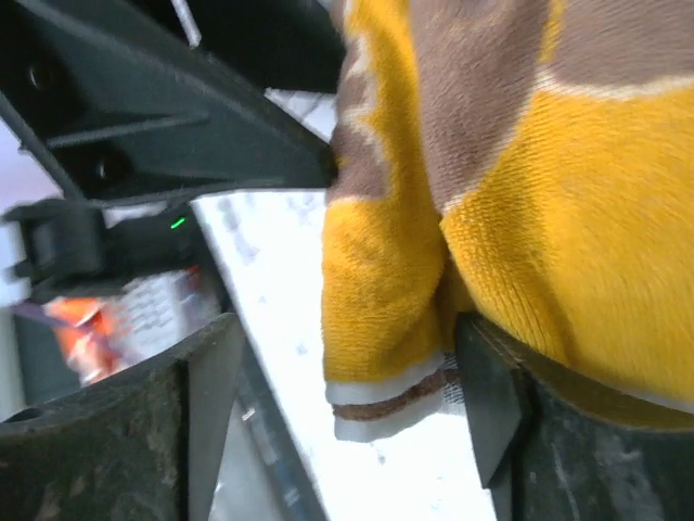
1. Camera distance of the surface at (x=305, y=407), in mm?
299 mm
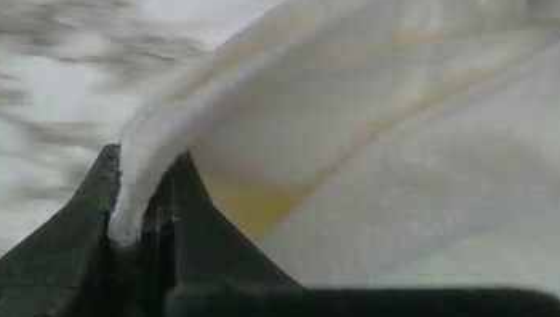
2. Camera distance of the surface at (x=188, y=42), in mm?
370 mm
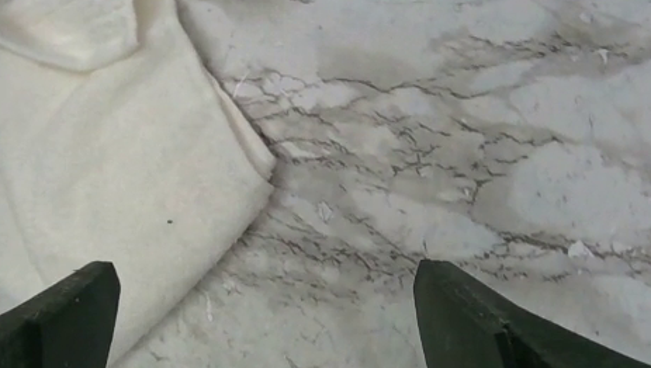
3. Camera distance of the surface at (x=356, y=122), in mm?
321 mm
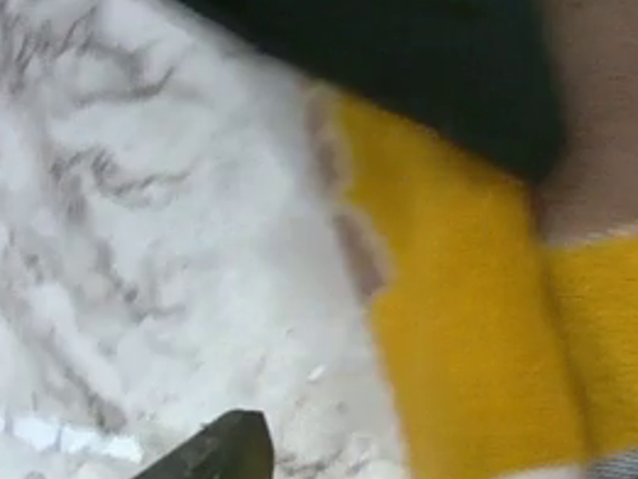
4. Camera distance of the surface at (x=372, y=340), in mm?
243 mm
